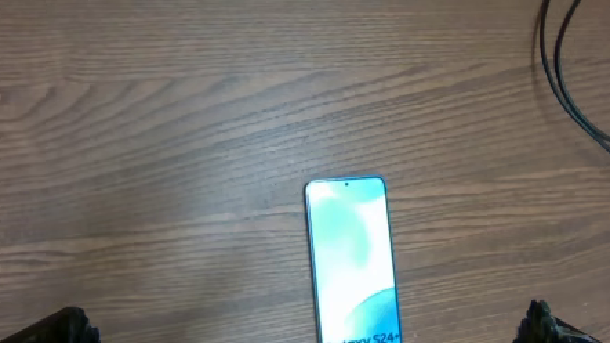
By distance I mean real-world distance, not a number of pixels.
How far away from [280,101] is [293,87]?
18 mm

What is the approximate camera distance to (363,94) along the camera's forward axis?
0.424 m

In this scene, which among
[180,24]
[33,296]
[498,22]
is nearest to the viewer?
[33,296]

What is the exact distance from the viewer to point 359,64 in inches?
16.81

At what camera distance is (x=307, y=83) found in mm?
412

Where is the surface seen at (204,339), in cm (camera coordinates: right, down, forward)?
(-8.2, 13.7, 36.7)

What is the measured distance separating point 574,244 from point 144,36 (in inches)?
18.38

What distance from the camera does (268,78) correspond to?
0.404 meters

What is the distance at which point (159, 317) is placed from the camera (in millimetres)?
360

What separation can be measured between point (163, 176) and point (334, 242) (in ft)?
0.511

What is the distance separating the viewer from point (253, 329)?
0.376 meters

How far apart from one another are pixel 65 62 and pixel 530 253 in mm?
463

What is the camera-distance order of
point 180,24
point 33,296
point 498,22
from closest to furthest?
1. point 33,296
2. point 180,24
3. point 498,22

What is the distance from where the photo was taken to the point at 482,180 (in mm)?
444

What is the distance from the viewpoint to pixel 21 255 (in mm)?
343

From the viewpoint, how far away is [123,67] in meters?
0.376

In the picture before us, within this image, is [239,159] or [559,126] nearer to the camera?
[239,159]

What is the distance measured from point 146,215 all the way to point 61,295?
0.087 m

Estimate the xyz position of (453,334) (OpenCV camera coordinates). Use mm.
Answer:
(140, 153, 418)

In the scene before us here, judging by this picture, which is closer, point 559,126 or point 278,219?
point 278,219

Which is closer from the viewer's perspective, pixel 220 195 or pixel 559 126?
pixel 220 195

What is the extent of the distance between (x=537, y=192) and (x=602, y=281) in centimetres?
12.0

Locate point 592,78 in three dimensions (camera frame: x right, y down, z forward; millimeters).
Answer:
(321, -104, 493)
